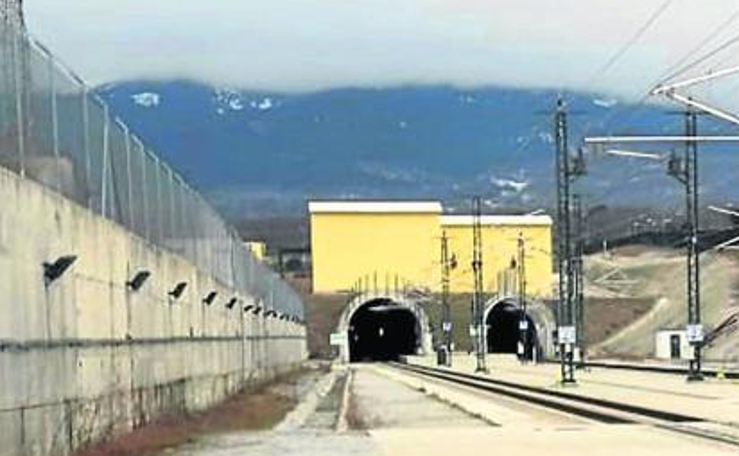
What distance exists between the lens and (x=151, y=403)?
35081 millimetres

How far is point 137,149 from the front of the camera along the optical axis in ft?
125

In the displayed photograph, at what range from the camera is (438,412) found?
4418cm

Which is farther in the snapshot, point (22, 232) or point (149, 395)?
point (149, 395)

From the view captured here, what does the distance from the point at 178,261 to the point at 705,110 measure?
14951mm

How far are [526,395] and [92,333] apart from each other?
3156 centimetres

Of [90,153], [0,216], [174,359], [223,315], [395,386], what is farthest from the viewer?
[395,386]

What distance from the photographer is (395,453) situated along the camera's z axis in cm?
2655

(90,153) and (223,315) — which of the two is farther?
(223,315)

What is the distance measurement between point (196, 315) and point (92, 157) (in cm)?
1626

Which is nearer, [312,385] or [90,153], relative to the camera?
[90,153]

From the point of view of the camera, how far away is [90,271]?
28.1 m

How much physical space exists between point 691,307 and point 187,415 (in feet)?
106

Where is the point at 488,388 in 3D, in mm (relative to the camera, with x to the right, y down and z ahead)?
(5155, 6938, 66570)

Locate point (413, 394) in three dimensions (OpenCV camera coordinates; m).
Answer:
(1.71, 6.44, 59.80)

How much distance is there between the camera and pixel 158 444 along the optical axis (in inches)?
1183

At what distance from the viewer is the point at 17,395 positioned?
21153 mm

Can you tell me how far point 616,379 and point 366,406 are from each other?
2581 centimetres

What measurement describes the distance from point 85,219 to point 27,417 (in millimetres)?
6483

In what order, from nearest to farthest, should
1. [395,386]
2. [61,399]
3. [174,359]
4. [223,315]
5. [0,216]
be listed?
[0,216], [61,399], [174,359], [223,315], [395,386]

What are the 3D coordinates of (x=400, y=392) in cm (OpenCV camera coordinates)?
(127, 665, 6246)

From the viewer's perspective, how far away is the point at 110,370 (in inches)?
1167

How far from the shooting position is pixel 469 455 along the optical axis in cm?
2554
